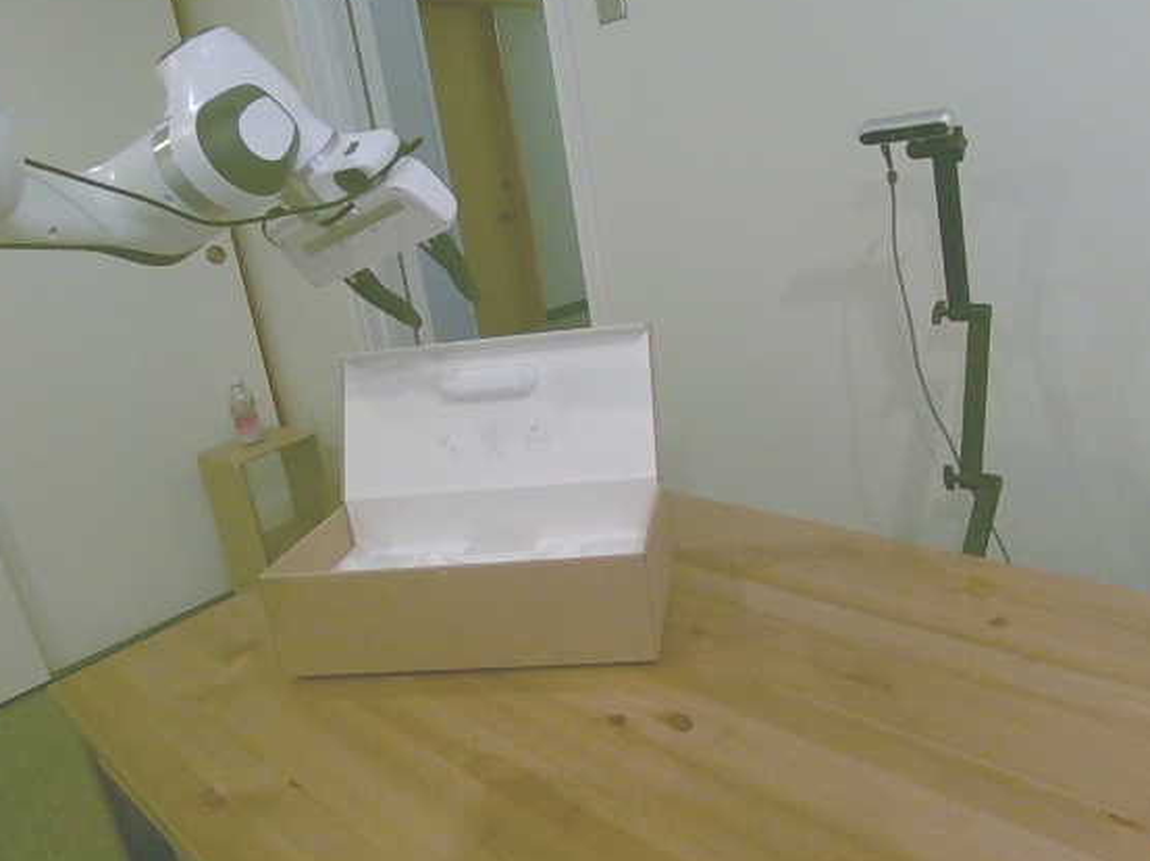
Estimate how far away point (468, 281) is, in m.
0.880
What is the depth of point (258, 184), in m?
0.670
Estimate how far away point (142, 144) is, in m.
0.665
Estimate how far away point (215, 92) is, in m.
0.665
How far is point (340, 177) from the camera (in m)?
0.757
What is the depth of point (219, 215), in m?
0.683
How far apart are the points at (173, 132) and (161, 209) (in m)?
0.065
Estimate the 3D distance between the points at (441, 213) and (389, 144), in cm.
7.8
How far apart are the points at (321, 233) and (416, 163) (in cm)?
13.2
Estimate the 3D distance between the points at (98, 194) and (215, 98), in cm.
12.5
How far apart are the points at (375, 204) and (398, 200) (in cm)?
2.5
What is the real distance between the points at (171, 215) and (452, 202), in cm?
24.4
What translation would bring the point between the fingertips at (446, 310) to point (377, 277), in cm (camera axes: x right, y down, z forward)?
-6.9, -3.5, -2.2
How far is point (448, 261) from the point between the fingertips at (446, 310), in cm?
8.4
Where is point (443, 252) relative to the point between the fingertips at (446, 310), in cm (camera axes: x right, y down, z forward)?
1.5, -5.5, -7.1
